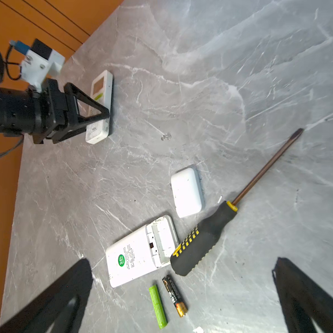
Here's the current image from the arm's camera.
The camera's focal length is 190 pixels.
- Along the approach direction, how far must the gripper still advance to reach the black battery seen at [173, 295]? In inches, please.
- Approximately 2.7 inches
- Tell me how the hand must move, in its own frame, to be at the lime-green battery seen at [157, 306]. In inches, please.
- 1.1 inches left, 6.6 inches down, 2.7 inches forward
- Would you say the opened remote seen at [135, 257] is left or right of the gripper?
- Left
- What forward advance puts the fingertips level with the opened remote seen at [135, 257]? In inches, please.
- Approximately 4.3 inches
- I'm the arm. In my wrist camera, how far is the black battery seen at [173, 295] above or below where I'm pointing? In inches, please.
- 5.6 inches down
